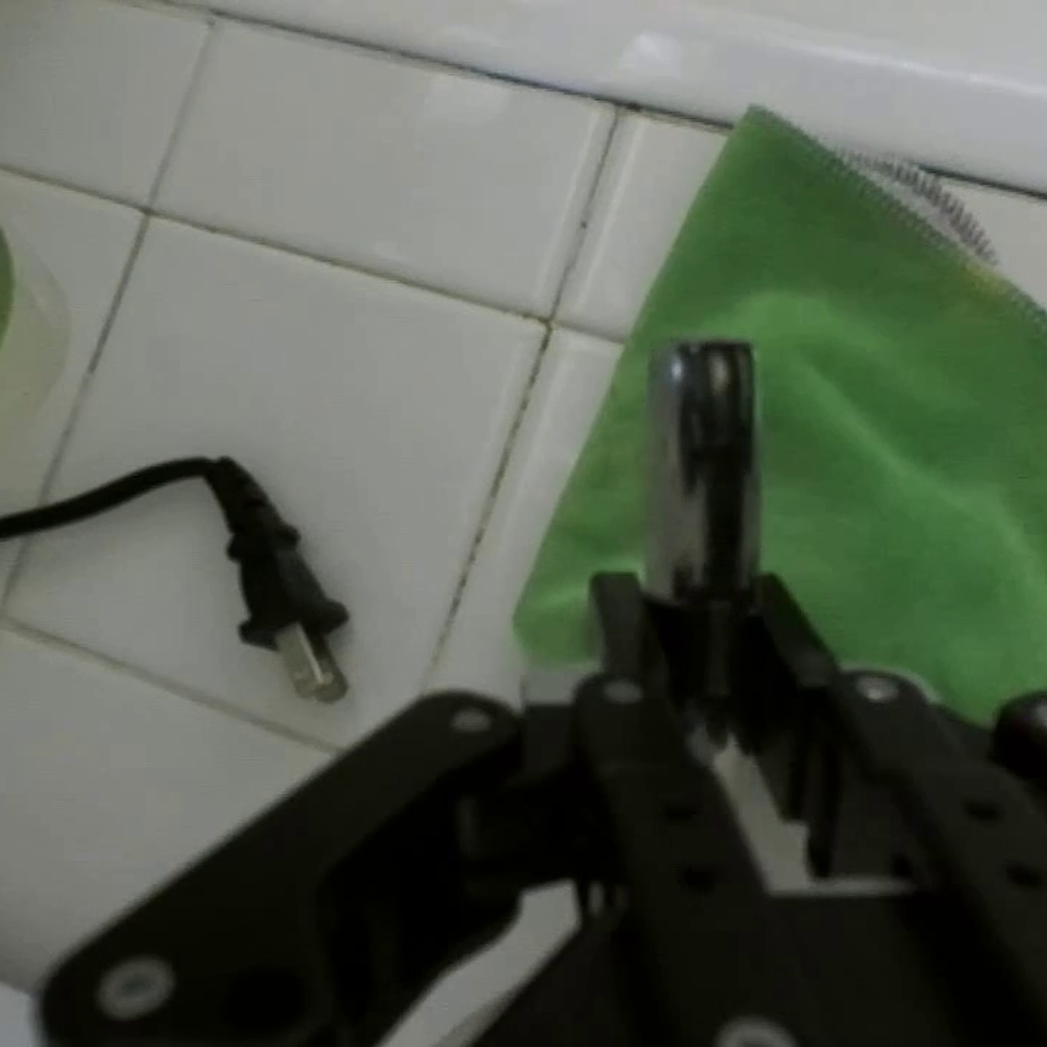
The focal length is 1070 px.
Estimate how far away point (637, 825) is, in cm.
9.5
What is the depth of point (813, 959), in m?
0.084
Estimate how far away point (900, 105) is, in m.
0.245
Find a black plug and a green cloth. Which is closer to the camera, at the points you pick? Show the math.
Black plug: pixel (297, 615), depth ≈ 23.9 cm
Green cloth: pixel (950, 543), depth ≈ 20.9 cm
Comparison: 20.9 < 23.9
Closer: green cloth
